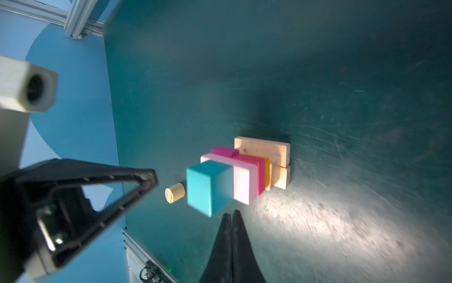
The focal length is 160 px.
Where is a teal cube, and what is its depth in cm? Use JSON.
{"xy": [211, 175], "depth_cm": 12.2}
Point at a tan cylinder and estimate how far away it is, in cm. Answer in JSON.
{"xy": [175, 193], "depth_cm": 32.8}
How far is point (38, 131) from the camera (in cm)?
47.2
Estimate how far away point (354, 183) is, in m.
0.161
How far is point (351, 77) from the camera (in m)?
0.154
